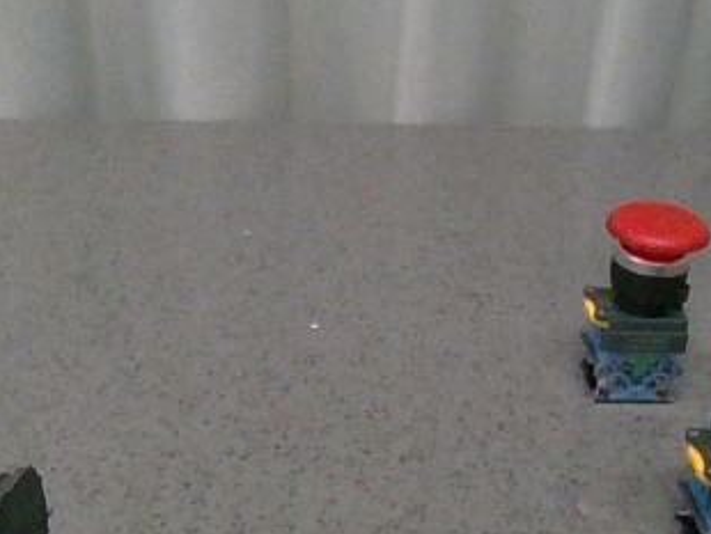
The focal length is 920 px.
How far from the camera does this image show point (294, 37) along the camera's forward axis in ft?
2.21

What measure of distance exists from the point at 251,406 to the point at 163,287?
11.2cm

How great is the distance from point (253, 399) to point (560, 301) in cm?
16.7

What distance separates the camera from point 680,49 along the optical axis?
26.84 inches

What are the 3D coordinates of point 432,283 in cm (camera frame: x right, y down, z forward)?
(3.9, 0.8, 46.7)

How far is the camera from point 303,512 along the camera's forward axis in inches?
12.37

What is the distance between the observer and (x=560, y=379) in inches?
15.47

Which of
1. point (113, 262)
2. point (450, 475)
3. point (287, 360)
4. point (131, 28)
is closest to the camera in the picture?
point (450, 475)

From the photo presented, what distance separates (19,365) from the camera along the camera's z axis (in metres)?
0.39

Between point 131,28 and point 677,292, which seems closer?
point 677,292

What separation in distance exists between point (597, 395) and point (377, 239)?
17.3 cm

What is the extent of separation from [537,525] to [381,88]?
429mm

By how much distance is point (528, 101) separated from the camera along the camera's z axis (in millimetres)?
694

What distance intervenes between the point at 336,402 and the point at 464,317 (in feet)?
0.30

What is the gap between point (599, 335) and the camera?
1.239 feet

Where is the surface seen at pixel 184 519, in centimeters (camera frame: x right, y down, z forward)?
(-5.9, 8.7, 31.0)

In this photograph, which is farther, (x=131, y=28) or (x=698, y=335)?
(x=131, y=28)

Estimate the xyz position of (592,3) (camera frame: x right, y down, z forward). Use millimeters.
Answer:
(168, -187, 660)

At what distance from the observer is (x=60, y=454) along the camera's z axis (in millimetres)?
338

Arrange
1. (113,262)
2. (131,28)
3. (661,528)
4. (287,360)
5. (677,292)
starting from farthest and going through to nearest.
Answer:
(131,28) → (113,262) → (287,360) → (677,292) → (661,528)

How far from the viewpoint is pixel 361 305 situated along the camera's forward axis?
17.46 inches

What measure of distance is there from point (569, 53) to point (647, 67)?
57 mm
